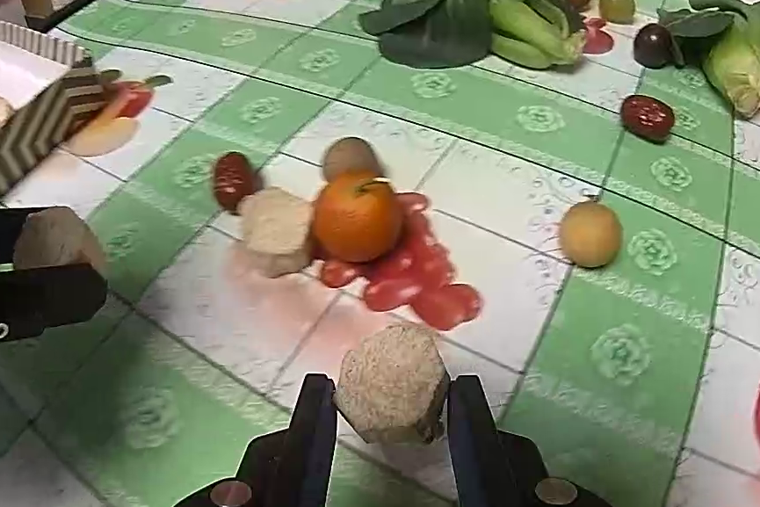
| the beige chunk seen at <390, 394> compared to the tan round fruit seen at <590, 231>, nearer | beige chunk |
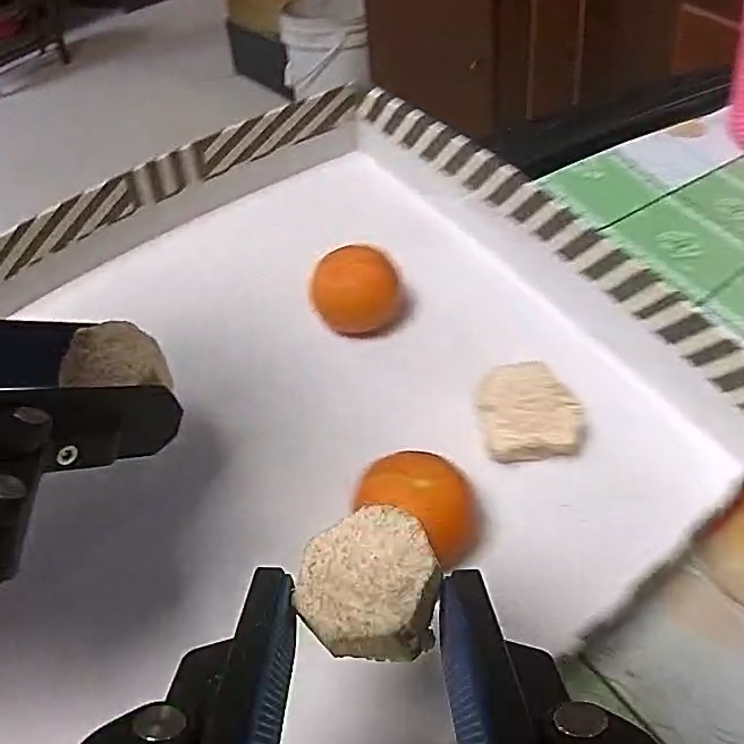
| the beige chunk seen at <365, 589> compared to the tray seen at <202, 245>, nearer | beige chunk |
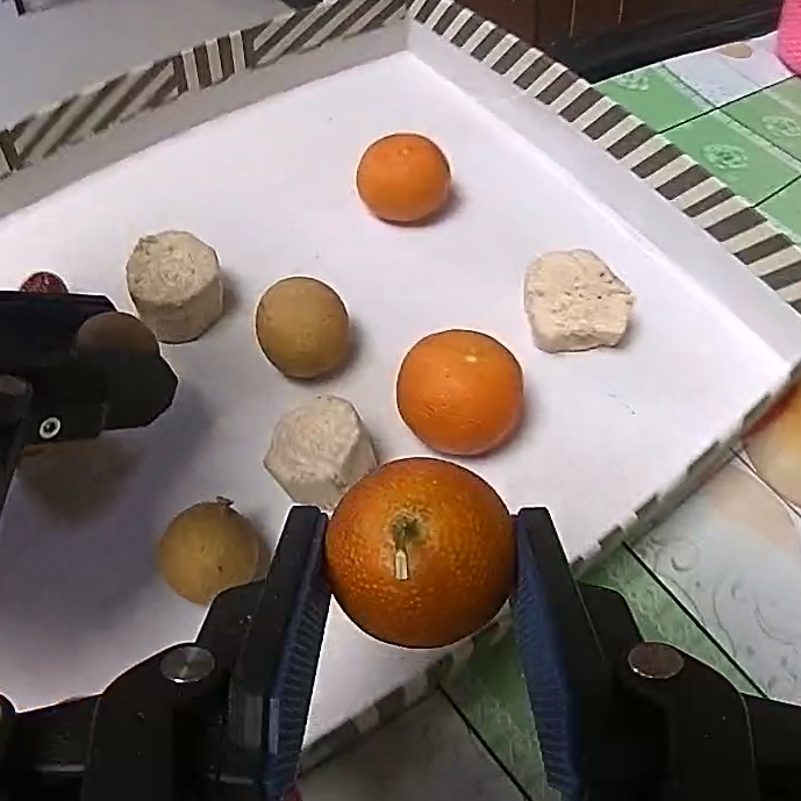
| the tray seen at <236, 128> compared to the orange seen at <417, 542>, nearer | orange |
